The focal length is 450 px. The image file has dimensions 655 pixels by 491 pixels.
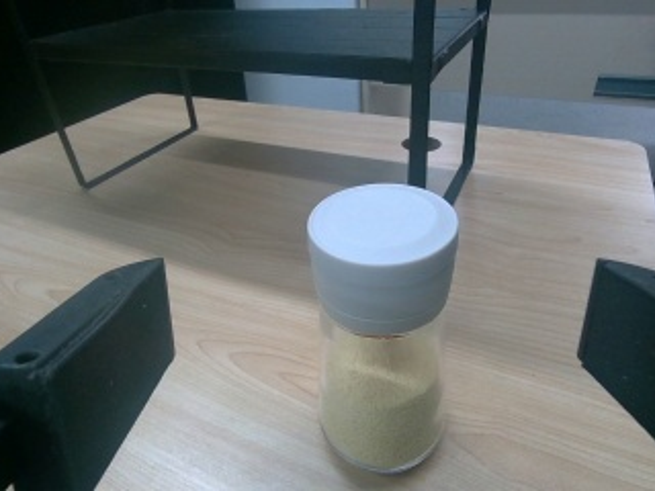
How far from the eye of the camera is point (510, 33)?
155.4 centimetres

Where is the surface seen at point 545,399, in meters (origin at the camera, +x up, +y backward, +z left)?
(-0.109, -0.310, -0.154)

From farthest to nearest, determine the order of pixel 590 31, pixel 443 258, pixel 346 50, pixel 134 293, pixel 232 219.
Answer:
pixel 590 31
pixel 232 219
pixel 346 50
pixel 443 258
pixel 134 293

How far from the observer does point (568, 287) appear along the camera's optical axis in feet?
1.337

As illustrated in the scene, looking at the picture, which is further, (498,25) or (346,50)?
(498,25)

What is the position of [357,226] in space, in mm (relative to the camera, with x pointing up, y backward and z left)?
(10, -231, -15)

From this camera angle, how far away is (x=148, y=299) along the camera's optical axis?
0.270ft

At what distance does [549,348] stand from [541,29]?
5.045 ft

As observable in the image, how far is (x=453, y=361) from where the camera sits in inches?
13.57

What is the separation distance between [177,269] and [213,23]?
32.2 cm

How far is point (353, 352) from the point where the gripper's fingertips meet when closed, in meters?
0.136

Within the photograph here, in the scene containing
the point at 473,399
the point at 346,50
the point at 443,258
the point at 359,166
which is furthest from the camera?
the point at 359,166

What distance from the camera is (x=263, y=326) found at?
1.284 feet

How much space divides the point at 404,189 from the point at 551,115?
181.3 cm

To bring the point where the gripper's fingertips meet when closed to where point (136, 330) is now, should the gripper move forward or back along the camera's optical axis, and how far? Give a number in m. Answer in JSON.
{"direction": "back", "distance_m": 0.034}

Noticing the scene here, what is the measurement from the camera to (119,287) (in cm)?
7.7

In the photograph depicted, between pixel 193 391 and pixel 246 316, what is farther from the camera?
pixel 246 316

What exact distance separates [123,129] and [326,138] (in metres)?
0.403

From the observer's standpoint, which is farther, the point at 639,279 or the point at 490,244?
the point at 490,244

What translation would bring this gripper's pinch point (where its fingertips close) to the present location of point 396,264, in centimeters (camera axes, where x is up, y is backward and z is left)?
(-0.2, -9.4, -2.1)

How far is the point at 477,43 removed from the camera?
56.6 centimetres

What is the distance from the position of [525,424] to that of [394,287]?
16.5 cm

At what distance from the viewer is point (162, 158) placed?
0.726m

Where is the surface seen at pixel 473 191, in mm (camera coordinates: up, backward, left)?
(71, -577, -191)

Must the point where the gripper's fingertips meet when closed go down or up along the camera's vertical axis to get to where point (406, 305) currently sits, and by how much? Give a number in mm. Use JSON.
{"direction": "down", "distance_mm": 23}

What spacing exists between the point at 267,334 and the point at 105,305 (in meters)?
0.317

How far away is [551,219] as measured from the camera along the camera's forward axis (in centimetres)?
50.8
